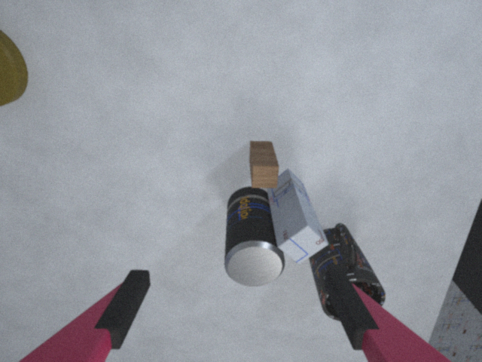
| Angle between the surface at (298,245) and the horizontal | 0 degrees |
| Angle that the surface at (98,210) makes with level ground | 0 degrees |
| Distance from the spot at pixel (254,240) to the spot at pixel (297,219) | 5.0 cm |
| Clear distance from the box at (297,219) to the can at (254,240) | 0.5 cm |
